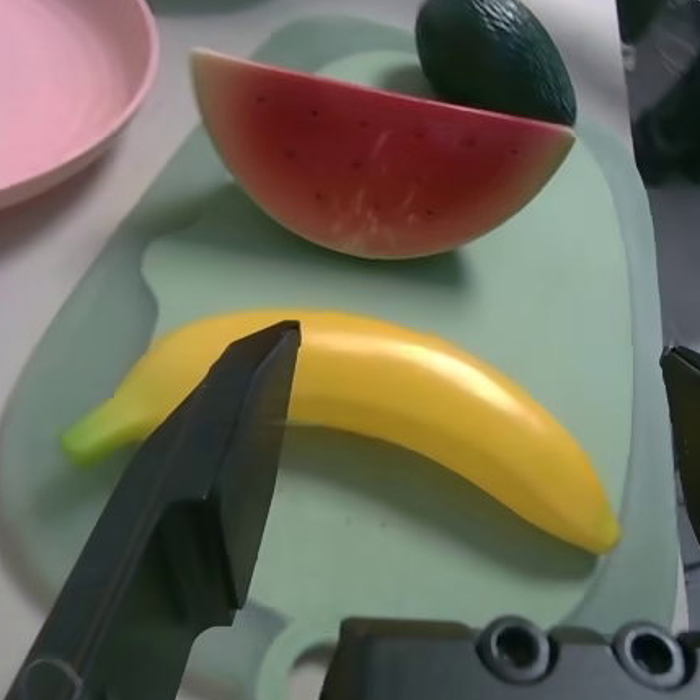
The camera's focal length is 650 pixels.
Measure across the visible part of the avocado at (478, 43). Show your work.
Actual size ≈ 7.0 cm
Edges: (417, 31), (561, 60)
Size in the image = √((561 − 417)² + (60 − 31)²) = 147 px
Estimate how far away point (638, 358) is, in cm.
27.1
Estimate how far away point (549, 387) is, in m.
0.248
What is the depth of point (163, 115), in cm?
27.1
